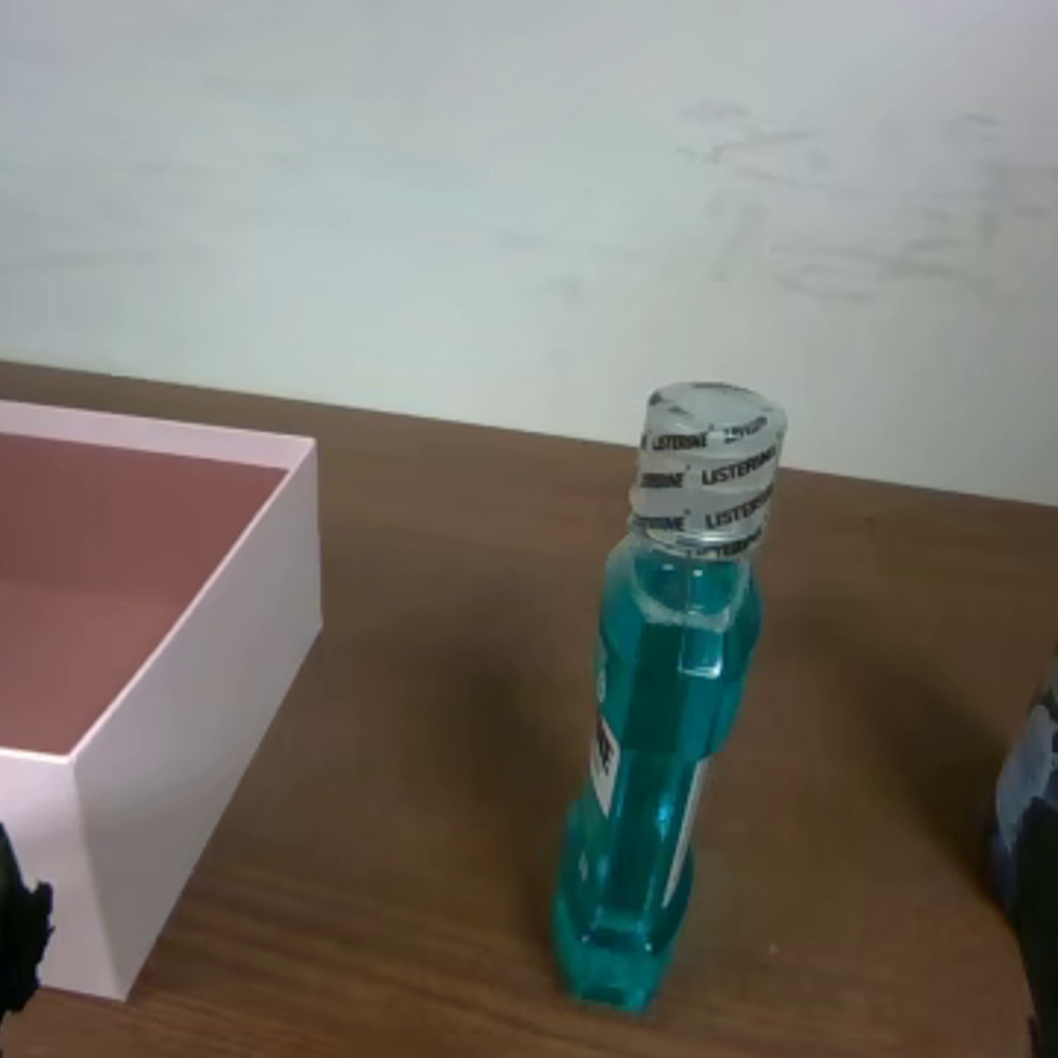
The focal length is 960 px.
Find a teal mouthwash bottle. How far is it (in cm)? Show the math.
Location: (665, 706)
Endpoints: (595, 684), (737, 707)
Size in pixels = √((737 − 595)² + (707 − 684)²) = 144 px
True size ≈ 3.3 cm
Depth = focal length × true size / size in pixels = 960 × 3.3 / 144 = 22.0 cm
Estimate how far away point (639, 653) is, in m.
0.216
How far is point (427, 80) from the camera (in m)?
0.551
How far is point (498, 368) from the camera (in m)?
0.625
